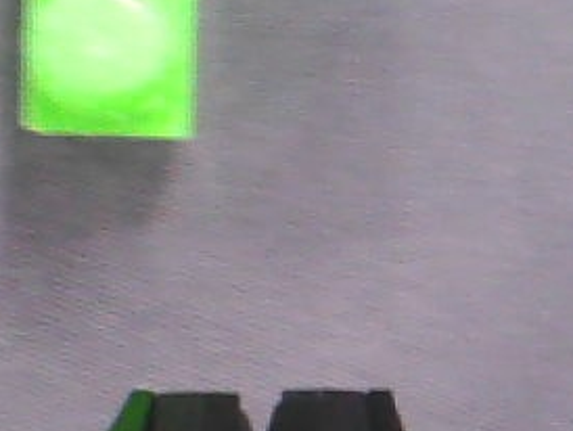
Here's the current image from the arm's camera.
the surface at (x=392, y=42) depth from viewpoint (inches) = 9
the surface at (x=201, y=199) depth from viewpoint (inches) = 9
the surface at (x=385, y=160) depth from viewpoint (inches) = 9
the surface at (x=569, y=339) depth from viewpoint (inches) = 9
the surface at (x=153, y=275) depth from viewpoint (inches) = 9
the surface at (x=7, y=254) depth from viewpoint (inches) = 9
